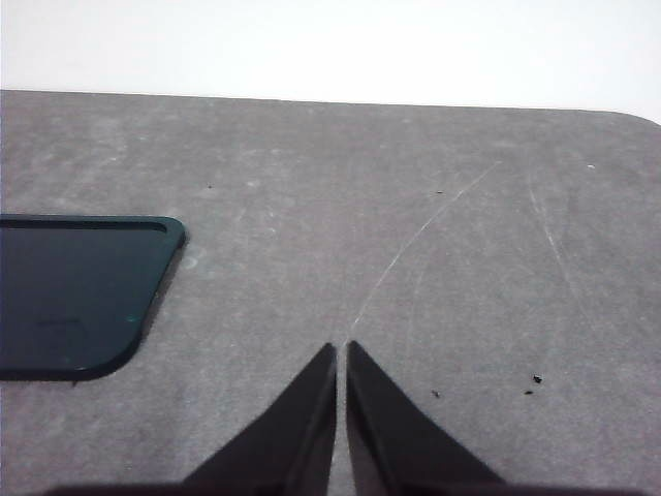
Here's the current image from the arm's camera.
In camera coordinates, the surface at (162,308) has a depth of 30.1 cm.
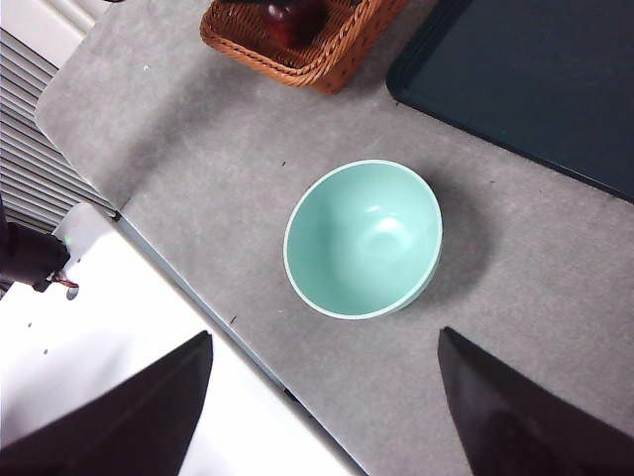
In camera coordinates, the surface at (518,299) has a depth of 31.0 cm.
